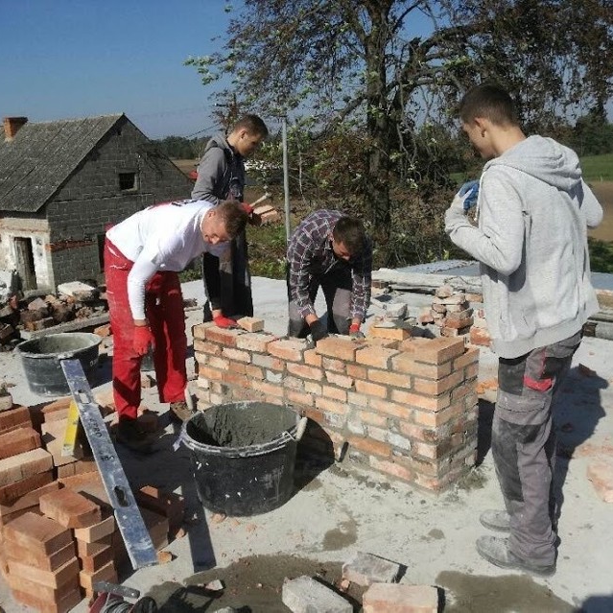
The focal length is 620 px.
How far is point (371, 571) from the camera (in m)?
2.686
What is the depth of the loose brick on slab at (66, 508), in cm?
269.5
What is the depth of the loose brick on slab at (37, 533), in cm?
261.7
